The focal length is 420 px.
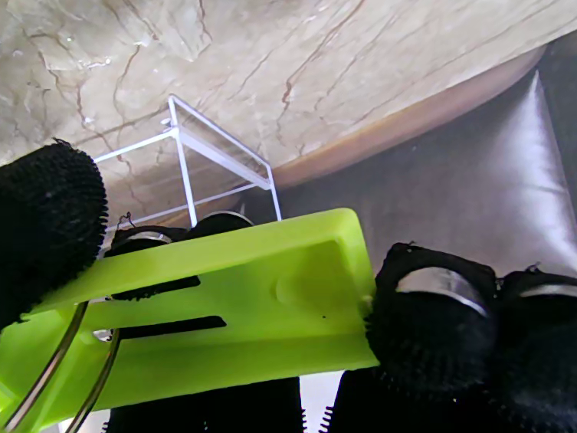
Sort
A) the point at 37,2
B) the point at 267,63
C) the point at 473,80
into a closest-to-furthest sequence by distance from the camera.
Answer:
the point at 37,2, the point at 267,63, the point at 473,80

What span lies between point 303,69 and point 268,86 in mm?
34

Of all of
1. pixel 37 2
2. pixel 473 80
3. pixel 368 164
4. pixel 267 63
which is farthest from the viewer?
pixel 368 164

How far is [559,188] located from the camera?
1.245 feet

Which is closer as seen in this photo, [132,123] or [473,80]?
[132,123]

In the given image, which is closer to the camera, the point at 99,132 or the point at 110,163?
the point at 99,132

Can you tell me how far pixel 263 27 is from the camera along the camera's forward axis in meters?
0.280

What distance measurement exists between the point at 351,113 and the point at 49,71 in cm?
28.8

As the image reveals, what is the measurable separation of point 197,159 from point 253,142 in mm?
68

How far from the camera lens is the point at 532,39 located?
15.22 inches

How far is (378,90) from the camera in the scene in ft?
1.376

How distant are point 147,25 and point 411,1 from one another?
173mm

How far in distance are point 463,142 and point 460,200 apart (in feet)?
0.198

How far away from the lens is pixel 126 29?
24.6cm

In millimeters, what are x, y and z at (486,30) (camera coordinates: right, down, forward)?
(158, -148, 353)

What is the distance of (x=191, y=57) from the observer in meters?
0.270

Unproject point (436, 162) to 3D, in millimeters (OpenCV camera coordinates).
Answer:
(155, -56, 453)

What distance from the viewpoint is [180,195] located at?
608mm

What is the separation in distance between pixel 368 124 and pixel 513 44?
0.524 ft

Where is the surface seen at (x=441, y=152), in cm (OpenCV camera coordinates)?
(16.0, -6.6, 45.2)

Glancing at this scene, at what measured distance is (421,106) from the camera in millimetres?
468

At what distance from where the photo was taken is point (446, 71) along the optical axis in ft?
1.352

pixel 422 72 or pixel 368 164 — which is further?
pixel 368 164
